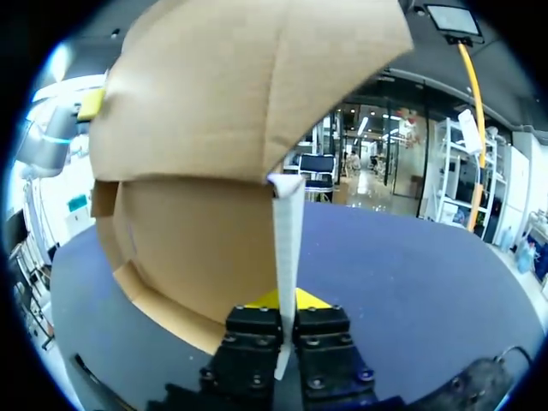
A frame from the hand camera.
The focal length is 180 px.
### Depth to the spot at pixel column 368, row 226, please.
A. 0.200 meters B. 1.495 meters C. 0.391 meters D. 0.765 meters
C.

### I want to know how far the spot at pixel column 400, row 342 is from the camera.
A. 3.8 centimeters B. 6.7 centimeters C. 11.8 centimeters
C.

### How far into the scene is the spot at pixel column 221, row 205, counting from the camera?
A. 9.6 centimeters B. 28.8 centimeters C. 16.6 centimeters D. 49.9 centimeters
A.

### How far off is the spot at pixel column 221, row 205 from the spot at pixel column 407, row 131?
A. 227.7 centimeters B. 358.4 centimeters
B.

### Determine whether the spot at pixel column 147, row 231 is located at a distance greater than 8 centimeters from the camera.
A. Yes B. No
A.

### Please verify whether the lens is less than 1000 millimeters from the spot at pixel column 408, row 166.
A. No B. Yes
A.

